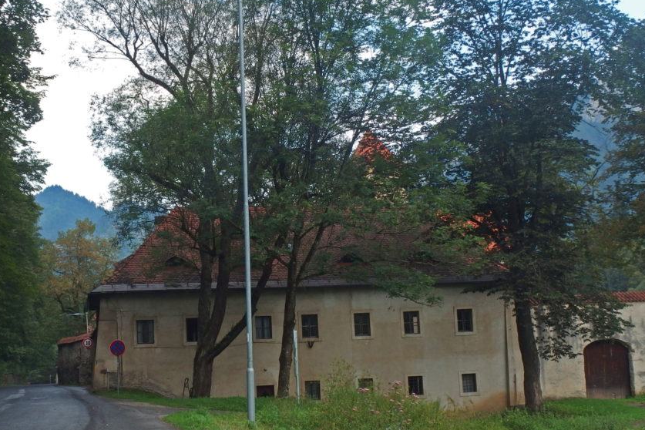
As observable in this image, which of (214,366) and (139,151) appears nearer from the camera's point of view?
(139,151)

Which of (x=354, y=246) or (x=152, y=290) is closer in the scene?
(x=354, y=246)

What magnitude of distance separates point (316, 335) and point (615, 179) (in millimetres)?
14655

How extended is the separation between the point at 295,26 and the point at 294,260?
7.64 metres

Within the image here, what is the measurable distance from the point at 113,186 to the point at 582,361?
835 inches

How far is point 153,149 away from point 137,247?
6.71 meters

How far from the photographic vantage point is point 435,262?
97.2 feet

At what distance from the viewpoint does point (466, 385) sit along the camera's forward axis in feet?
102

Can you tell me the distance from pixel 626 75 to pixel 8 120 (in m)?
21.2

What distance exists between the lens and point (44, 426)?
48.5 ft

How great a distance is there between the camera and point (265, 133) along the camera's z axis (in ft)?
69.1

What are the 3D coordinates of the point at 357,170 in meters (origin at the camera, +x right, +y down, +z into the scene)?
(1.08, -1.38, 21.90)

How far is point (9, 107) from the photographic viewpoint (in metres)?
21.4

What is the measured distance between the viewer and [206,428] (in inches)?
511

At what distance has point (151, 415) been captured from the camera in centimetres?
1755

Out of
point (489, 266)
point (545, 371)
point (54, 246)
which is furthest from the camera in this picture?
point (54, 246)

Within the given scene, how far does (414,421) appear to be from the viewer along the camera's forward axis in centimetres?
1233

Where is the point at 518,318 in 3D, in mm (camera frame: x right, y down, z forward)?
(7395, 3919, 26657)

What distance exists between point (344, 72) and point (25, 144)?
33.2 ft

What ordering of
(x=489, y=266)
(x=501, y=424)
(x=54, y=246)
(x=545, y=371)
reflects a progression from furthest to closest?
(x=54, y=246) → (x=545, y=371) → (x=489, y=266) → (x=501, y=424)

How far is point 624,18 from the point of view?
25.1m

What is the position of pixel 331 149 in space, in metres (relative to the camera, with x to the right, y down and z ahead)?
(0.29, -2.08, 22.37)

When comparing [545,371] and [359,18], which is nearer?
[359,18]
